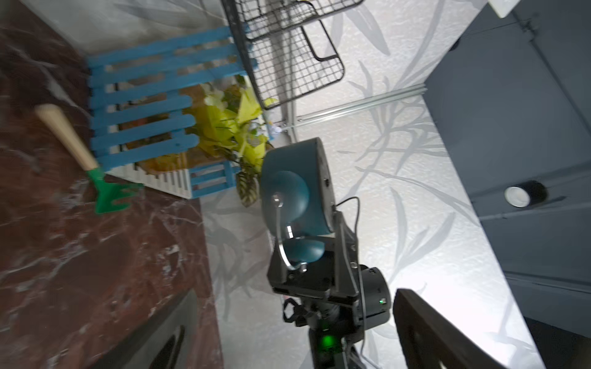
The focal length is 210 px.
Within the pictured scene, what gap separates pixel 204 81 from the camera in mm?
365

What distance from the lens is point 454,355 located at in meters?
0.062

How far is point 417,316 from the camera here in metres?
0.080

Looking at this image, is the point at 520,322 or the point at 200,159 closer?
the point at 200,159

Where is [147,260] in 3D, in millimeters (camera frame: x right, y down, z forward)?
(-286, 141, 404)

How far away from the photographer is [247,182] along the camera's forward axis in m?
0.465

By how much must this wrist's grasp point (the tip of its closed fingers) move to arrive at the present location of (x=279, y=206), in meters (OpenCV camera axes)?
(-0.011, -0.035, 0.061)

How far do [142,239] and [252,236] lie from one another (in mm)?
384

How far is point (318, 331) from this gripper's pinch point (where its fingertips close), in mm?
251

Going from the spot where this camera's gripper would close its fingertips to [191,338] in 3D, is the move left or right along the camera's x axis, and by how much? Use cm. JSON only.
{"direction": "left", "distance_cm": 4.6}

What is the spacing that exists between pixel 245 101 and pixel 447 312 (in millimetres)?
858

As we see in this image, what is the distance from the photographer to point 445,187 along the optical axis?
0.774 metres

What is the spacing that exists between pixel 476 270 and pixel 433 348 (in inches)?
34.62

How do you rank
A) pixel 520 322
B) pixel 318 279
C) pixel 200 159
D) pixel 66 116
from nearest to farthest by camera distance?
1. pixel 318 279
2. pixel 66 116
3. pixel 200 159
4. pixel 520 322

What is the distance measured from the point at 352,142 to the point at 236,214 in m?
0.521

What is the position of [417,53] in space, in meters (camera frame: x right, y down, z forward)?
(0.403, -0.398, 0.678)

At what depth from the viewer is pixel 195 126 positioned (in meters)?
0.391

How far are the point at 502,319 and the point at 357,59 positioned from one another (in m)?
0.904

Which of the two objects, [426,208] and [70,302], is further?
[426,208]

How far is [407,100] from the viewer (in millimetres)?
863

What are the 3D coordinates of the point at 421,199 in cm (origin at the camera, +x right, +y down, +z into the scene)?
(47.2, 5.5, 77.0)

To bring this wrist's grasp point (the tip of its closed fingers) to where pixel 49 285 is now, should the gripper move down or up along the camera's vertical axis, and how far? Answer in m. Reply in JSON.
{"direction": "down", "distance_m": 0.060}

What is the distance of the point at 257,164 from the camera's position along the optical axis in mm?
450

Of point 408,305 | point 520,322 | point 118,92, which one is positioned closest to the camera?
point 408,305

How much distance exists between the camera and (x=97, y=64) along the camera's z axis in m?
0.374

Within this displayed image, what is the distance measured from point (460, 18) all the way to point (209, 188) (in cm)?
85.8

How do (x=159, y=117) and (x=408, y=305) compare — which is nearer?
(x=408, y=305)
